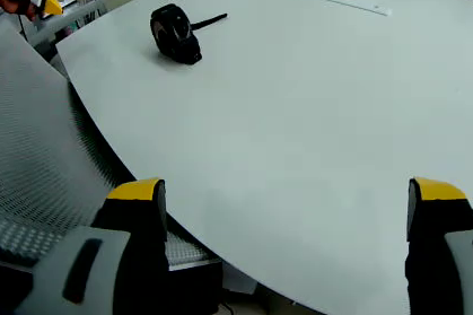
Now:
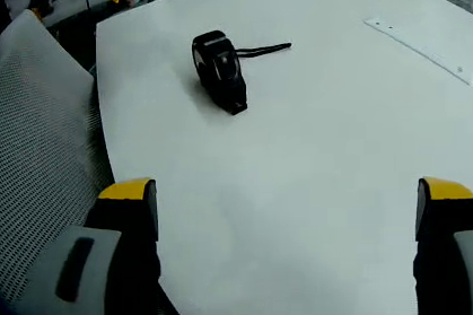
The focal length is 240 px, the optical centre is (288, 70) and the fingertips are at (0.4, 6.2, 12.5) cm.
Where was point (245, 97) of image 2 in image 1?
[199, 50]
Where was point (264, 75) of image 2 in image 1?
[210, 38]
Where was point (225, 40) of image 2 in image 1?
[177, 7]
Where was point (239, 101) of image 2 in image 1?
[196, 52]
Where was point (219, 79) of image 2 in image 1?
[178, 39]
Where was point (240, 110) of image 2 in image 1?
[197, 60]
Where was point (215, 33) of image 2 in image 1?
[168, 5]
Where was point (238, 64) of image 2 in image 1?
[190, 25]
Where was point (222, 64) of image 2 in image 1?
[178, 25]
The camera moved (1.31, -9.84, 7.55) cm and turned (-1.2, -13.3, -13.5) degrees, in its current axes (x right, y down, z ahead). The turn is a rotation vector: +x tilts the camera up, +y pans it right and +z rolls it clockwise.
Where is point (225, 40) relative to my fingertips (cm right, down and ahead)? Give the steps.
Match in image 1: (177, 7)
Lens distortion: too large to triangulate
Estimated depth ≈ 29.4 cm
Right of the camera ≈ -8.0 cm
Down from the camera ≈ -3.8 cm
From the fingertips = (right, down, depth) - fingertips = (-8.0, -3.8, 29.4) - (0.4, 6.2, 12.5) = (-8.4, -10.0, 16.9) cm
Is that point where the fingertips would close? no
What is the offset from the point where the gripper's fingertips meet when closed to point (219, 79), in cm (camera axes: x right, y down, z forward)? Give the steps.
Match in image 1: (178, 39)
Lens distortion: too large to triangulate
Estimated depth ≈ 28.6 cm
Right of the camera ≈ -8.5 cm
Down from the camera ≈ 1.2 cm
From the fingertips = (right, down, depth) - fingertips = (-8.5, 1.2, 28.6) - (0.4, 6.2, 12.5) = (-8.9, -5.0, 16.1) cm
Is that point where the fingertips would close? no
